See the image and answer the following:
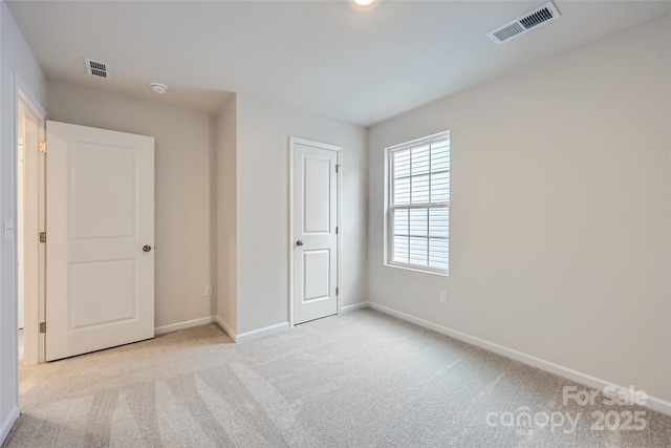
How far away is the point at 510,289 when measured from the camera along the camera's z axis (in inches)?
98.5

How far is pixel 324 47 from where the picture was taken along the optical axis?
2092 mm

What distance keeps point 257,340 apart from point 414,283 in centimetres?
178

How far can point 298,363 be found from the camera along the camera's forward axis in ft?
7.95

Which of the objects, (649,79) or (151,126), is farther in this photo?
(151,126)

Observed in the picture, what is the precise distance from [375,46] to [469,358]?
102 inches

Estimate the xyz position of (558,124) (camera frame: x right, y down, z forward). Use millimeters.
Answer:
(1681, -752, 2209)

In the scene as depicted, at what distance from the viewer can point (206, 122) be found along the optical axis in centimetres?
331

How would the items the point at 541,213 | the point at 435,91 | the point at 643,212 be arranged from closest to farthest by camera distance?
the point at 643,212
the point at 541,213
the point at 435,91

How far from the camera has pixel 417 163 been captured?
131 inches

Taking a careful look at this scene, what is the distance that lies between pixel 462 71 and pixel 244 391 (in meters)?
2.97

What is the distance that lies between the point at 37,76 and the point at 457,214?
12.2 feet

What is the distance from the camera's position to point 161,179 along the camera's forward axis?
3062 millimetres

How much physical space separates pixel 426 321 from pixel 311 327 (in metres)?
1.24

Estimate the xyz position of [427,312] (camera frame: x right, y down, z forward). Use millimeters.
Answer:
(990, 951, 3160)

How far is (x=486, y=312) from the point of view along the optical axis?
266cm

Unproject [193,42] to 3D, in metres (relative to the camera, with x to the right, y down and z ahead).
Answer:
(-0.98, -1.25, 2.03)

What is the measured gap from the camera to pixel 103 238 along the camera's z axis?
267 cm

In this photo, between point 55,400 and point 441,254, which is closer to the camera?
point 55,400

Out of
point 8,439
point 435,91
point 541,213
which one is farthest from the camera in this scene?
point 435,91

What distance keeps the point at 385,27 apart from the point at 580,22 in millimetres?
1217

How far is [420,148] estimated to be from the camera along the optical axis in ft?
10.8

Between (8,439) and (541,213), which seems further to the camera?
(541,213)
